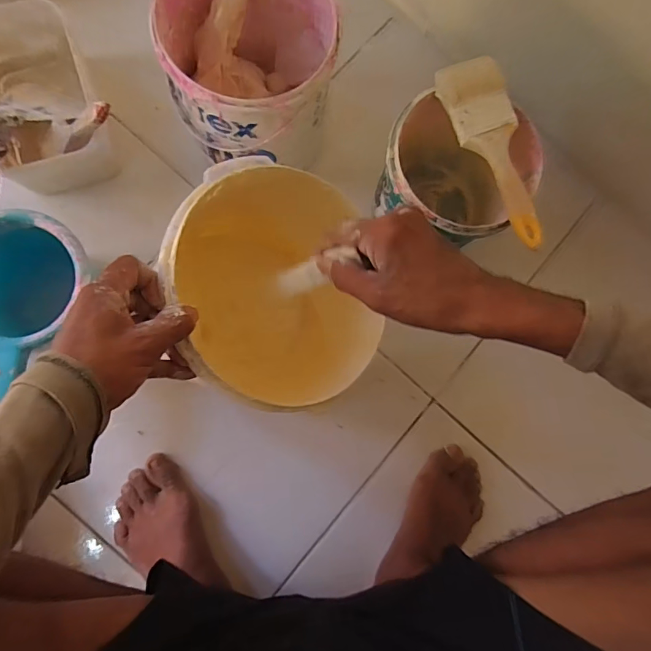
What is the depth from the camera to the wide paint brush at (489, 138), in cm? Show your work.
Edge pixels: (454, 64), (541, 243)
True size across the view: about 20.7 cm
Size in the image = sqrt((541 - 454)^2 + (243 - 64)^2) = 199 px
Focal length: about 440 px
Depth = focal length * true size / size in the image = 440 * 20.7 / 199 = 45.8 cm
